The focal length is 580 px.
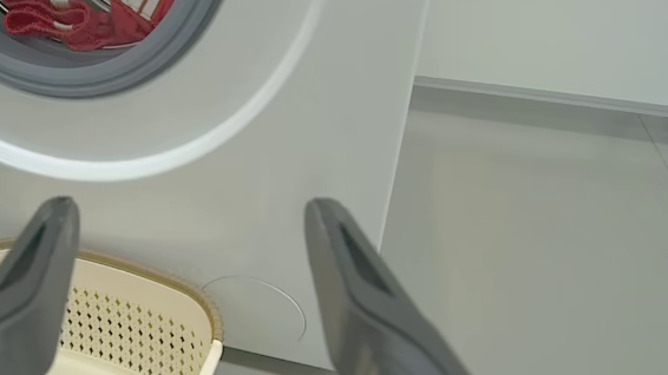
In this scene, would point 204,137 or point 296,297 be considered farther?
point 296,297

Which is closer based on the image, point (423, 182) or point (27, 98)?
point (27, 98)

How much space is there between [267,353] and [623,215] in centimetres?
55.2

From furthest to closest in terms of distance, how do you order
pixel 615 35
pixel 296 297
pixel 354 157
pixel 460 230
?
1. pixel 615 35
2. pixel 460 230
3. pixel 296 297
4. pixel 354 157

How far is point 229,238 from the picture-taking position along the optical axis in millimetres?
482

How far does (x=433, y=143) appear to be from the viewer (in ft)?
3.238

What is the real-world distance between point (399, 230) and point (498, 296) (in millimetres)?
135

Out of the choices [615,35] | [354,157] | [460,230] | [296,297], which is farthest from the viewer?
[615,35]

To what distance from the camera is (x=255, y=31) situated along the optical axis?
39.0 cm

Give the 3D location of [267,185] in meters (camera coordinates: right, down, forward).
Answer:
(-0.050, -0.001, 0.446)

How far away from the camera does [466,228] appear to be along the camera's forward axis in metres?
0.822

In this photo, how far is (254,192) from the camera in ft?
1.479

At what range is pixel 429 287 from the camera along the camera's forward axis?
2.376 feet

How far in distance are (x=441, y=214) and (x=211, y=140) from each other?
0.472 metres

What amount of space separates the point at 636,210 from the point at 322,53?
66.6 cm

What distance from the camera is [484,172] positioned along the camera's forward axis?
93.5cm

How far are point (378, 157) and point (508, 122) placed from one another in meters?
0.680

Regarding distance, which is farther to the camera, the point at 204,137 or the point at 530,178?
the point at 530,178

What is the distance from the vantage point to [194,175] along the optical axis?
0.445m

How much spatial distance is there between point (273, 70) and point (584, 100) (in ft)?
2.455

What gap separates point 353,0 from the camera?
0.359m

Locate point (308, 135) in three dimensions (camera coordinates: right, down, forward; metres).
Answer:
(-0.018, -0.037, 0.417)

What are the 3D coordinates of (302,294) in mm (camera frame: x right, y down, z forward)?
(-27, 90, 511)
